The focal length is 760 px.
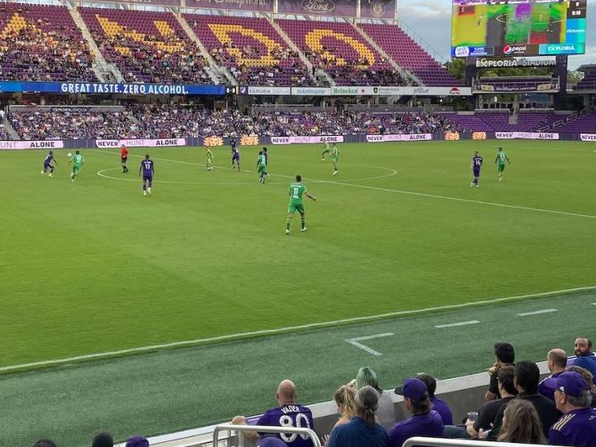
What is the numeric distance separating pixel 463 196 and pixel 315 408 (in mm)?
24941

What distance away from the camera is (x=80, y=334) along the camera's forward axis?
12993 millimetres

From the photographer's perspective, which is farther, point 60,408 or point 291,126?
point 291,126

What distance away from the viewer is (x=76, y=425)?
365 inches

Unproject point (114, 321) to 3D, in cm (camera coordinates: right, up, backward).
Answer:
(-338, -180, -1380)

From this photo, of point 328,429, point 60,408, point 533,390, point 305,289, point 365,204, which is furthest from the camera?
point 365,204

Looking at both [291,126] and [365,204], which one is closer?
[365,204]

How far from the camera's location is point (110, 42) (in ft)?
260

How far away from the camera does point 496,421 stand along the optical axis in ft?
20.6

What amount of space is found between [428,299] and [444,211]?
12359mm

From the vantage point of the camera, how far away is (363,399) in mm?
5971

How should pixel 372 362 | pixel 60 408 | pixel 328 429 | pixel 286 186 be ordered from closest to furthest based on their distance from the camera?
pixel 328 429, pixel 60 408, pixel 372 362, pixel 286 186

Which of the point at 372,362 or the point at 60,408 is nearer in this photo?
the point at 60,408

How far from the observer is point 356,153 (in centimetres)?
5845

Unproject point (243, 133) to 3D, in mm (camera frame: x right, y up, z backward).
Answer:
(-5380, 8846, -74595)

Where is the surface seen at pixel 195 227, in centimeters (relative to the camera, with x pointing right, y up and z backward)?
(-324, -12, -2374)

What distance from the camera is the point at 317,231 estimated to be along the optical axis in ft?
76.3

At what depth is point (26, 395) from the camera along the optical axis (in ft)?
33.7

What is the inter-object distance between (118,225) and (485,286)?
12179 millimetres

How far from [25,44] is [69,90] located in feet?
28.0

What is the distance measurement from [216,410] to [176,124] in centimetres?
6492

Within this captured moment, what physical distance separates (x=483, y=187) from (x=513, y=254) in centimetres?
1534

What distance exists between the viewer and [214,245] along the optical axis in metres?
20.8
